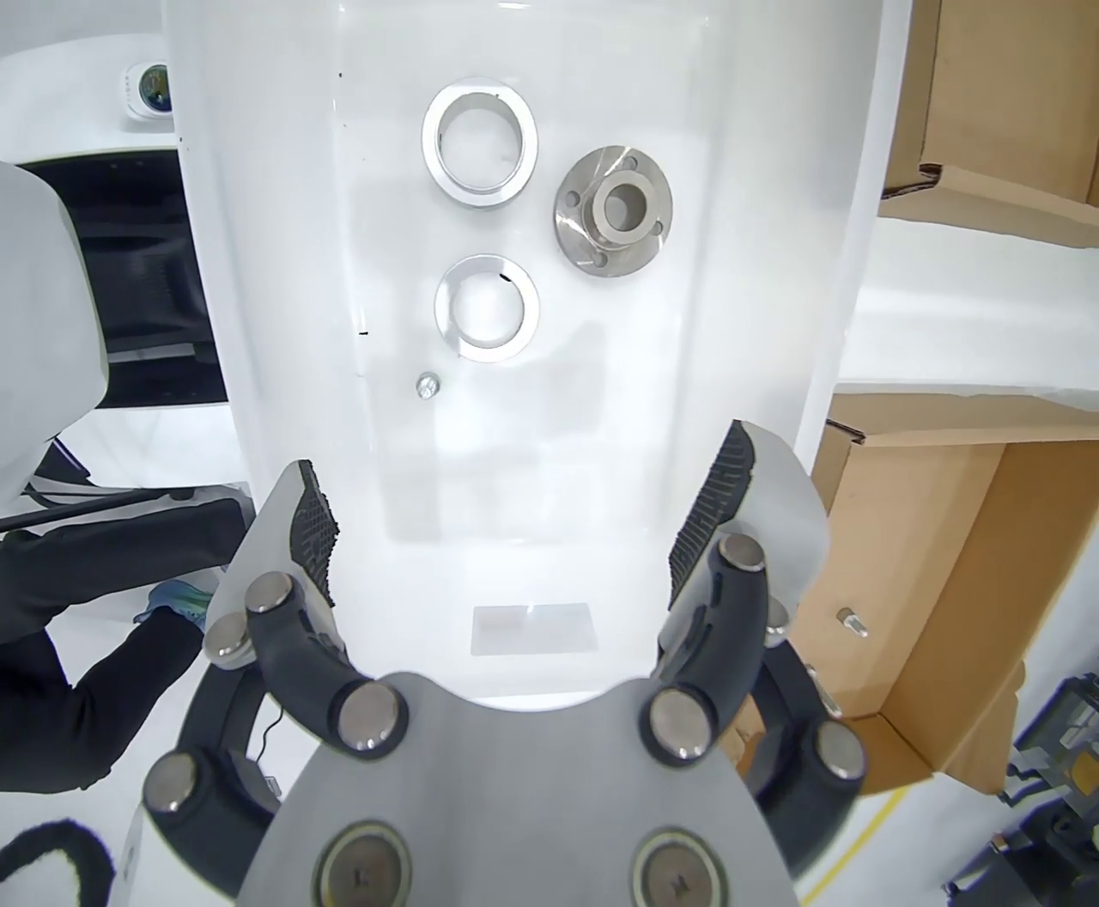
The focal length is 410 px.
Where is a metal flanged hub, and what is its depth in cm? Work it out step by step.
Location: (612, 206)
Endpoints: (555, 211), (671, 211)
Size in pixels = 671 − 555 = 116 px
Real size ≈ 5.6 cm
Distance from the camera = focal length × real size / size in pixels = 410 × 5.6 / 116 = 19.8 cm
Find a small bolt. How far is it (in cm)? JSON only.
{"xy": [429, 382], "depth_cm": 21.6}
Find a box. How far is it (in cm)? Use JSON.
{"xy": [963, 508], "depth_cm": 28.2}
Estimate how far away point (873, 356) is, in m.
0.234
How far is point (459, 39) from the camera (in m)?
0.167
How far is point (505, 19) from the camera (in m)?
0.165
